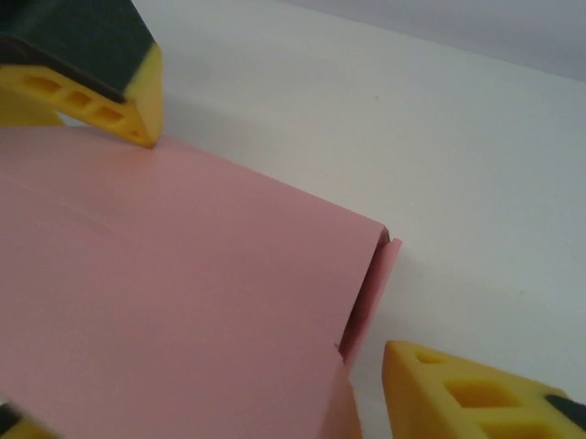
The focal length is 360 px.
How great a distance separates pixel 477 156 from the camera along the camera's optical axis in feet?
0.884

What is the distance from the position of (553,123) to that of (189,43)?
34.9 cm

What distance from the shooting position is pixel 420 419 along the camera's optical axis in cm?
6.9

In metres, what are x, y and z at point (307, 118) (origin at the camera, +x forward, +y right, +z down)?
(0.281, 0.010, -0.079)

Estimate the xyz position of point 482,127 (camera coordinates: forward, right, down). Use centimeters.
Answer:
(30.0, 15.9, -7.7)

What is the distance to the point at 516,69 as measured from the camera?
39.2 cm

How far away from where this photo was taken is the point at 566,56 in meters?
0.427

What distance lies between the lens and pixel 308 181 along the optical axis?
23.1 centimetres

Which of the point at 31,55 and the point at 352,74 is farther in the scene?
the point at 352,74

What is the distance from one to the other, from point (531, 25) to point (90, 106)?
1.629ft

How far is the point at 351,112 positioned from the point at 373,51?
0.135 m

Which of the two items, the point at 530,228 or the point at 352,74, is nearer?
the point at 530,228

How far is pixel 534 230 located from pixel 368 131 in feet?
0.433

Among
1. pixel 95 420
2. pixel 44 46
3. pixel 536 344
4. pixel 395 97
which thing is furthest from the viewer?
pixel 395 97

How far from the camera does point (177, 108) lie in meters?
0.271

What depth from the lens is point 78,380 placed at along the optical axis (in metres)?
0.067

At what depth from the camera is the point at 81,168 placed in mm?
135

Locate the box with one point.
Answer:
(166, 303)
